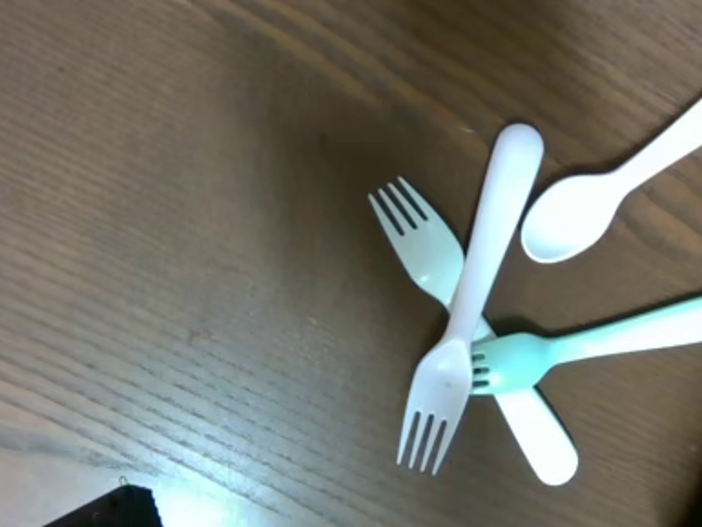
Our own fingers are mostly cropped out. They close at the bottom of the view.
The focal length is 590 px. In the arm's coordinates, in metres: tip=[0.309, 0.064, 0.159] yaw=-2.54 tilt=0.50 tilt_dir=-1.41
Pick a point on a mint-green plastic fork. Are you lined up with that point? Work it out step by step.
Mint-green plastic fork: at (516, 358)
Spot straight below the gripper: (337, 382)
Error right in the picture ≈ 0.078 m
Error up in the picture ≈ 0.012 m
Picture right, in the arm's axes = (cos(yaw), sin(yaw)) = (cos(-2.54), sin(-2.54)) = (-0.824, -0.566)
Picture up, in the arm's axes = (-sin(yaw), cos(yaw)) = (0.566, -0.824)
Move = error right * picture right + error up * picture up = 0.078 * (-0.824, -0.566) + 0.012 * (0.566, -0.824) = (-0.057, -0.054) m
Goal = tip + move = (0.309, 0.064) + (-0.057, -0.054) = (0.252, 0.010) m
Distance to move = sqrt((-0.057)^2 + (-0.054)^2) = 0.079 m
Lined up (within 0.02 m)? 0.079 >= 0.02, so no
